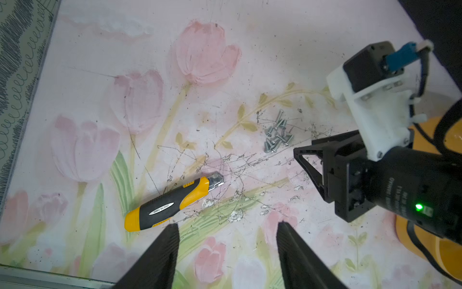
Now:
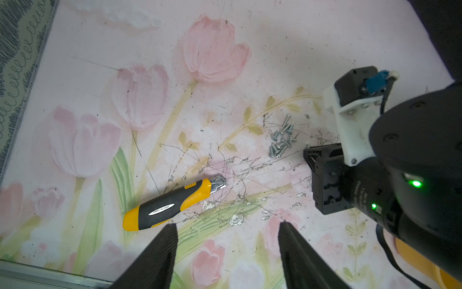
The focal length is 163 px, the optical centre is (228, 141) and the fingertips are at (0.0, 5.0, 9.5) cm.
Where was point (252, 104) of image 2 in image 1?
[245, 102]
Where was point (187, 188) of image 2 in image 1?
[185, 187]
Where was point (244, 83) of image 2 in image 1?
[236, 82]
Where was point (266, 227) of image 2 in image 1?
[266, 221]
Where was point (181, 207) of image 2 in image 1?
[180, 206]
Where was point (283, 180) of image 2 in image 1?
[280, 175]
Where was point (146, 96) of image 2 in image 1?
[142, 101]
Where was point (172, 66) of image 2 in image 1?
[166, 71]
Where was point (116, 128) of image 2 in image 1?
[115, 132]
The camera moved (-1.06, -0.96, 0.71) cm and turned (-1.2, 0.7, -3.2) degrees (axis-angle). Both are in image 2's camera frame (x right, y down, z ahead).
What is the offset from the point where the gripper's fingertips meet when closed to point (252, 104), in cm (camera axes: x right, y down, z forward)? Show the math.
Match in image 1: (245, 102)
Lens distortion: small
With the camera's turn undone = (245, 102) rotated by (1.2, -0.7, 3.2) degrees = (245, 99)
Shift in x = 245 - 252 = -7 px, too small to triangulate
Estimated depth ~ 27.9 cm
Right of the camera ~ 4.1 cm
Down from the camera ~ -5.9 cm
Offset = (right, down, depth) - fingertips = (4.1, -5.9, 27.9) - (0.0, 5.0, 9.5) = (4.1, -10.9, 18.4) cm
Between the fingers? no
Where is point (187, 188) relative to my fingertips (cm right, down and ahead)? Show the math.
Match in image 1: (185, 187)
Lens distortion: small
With the camera's turn undone = (185, 187) rotated by (1.2, -0.7, 3.2) degrees = (181, 181)
Shift in y = 181 - 188 = -7 px, too small to triangulate
Estimated depth ~ 24.6 cm
Right of the camera ~ -6.2 cm
Down from the camera ~ 6.7 cm
Offset = (right, down, depth) - fingertips = (-6.2, 6.7, 24.6) - (0.0, 5.0, 9.5) = (-6.2, 1.7, 15.1) cm
Between the fingers? no
